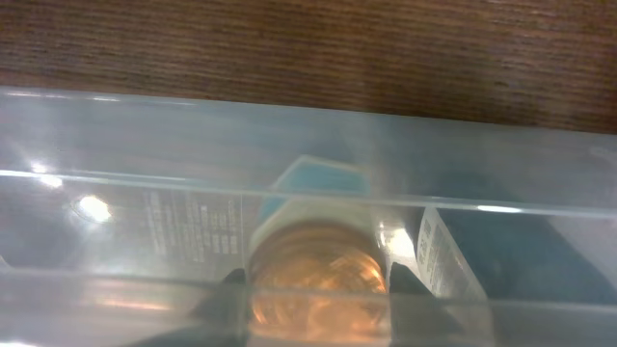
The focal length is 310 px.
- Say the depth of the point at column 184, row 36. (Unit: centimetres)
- Around 10.8 centimetres.
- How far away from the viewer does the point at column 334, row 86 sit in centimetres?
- The point at column 334, row 86 sits about 11.5 centimetres away.
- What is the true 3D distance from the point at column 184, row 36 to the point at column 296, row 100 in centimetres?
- roughly 4.5 centimetres
